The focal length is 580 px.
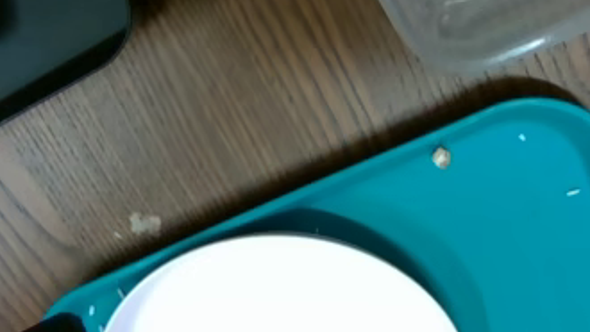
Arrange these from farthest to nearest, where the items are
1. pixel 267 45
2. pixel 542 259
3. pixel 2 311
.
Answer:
pixel 2 311, pixel 542 259, pixel 267 45

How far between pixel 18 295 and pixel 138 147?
0.345ft

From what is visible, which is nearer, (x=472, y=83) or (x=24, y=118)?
(x=472, y=83)

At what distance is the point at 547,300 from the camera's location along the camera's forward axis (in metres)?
0.286

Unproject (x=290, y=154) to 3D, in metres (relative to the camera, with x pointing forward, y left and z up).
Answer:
(0.273, 0.001, 0.005)

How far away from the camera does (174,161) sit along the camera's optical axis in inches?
10.99

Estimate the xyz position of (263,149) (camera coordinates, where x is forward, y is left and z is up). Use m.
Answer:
(0.273, 0.013, 0.008)

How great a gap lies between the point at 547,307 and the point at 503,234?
5.1cm

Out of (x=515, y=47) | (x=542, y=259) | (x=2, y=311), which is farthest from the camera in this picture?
(x=2, y=311)

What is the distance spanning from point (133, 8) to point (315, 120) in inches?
3.60

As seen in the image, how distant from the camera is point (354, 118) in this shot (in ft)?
0.866

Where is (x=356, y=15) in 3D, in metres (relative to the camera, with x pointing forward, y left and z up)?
(0.247, -0.027, 0.065)

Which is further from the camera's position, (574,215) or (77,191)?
(77,191)

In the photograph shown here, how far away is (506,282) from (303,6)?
0.552 ft

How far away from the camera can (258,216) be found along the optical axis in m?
0.274

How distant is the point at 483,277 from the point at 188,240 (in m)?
0.145

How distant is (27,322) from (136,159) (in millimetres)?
111

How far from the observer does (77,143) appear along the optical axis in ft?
0.920

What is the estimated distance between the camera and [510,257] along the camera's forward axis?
0.279 metres

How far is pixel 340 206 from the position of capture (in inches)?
10.87

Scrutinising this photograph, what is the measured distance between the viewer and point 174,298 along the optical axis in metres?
0.294

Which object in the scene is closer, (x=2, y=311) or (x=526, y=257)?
(x=526, y=257)

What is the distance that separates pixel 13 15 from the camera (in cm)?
25.9
